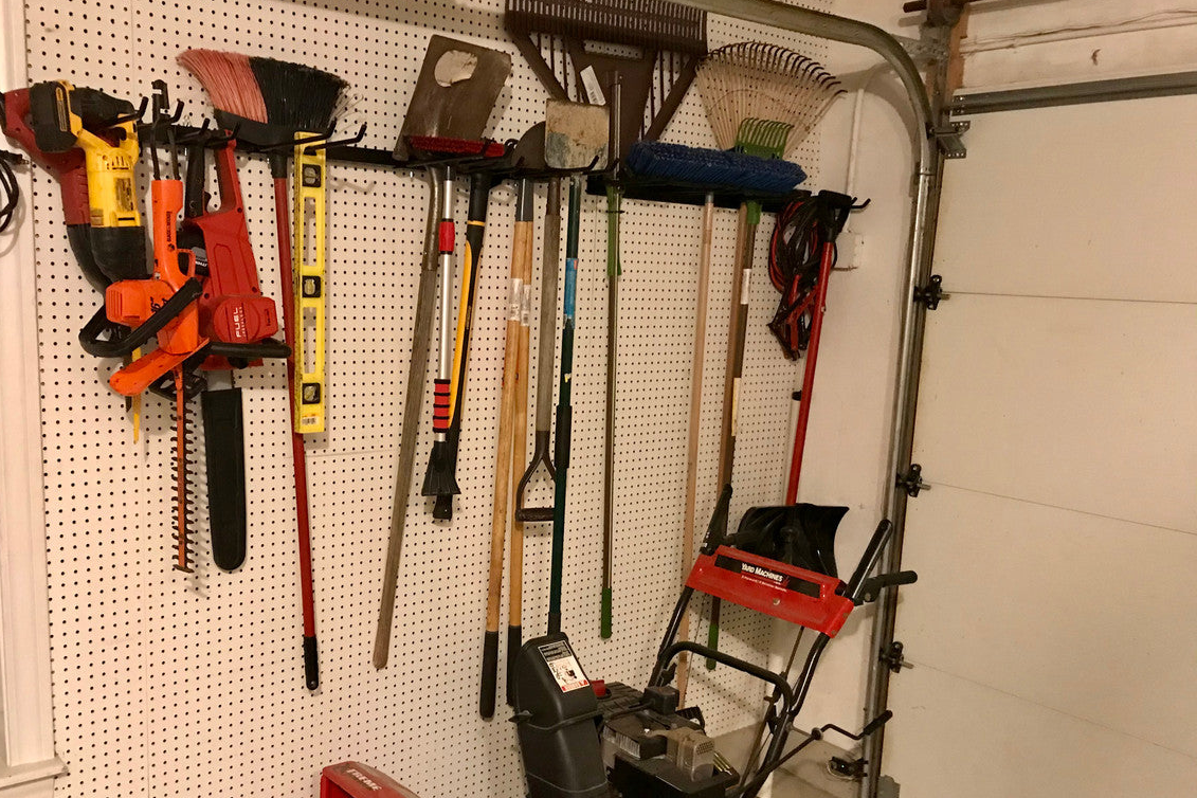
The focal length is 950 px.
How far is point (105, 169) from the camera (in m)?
1.581
